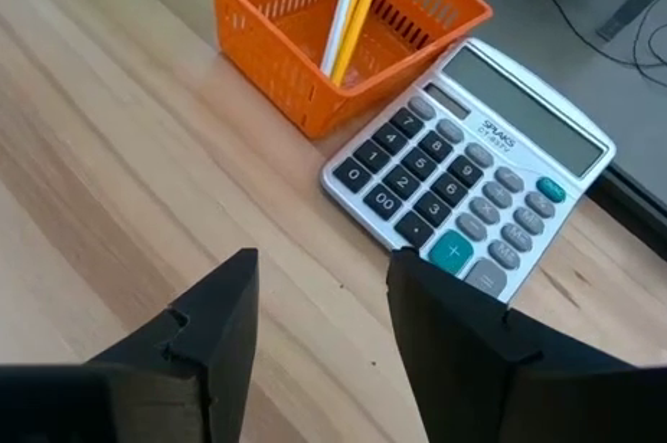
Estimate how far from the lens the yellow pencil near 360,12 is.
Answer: 293mm
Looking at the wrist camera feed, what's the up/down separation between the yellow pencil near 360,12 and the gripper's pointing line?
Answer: up 55mm
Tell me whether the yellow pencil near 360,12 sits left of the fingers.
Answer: no
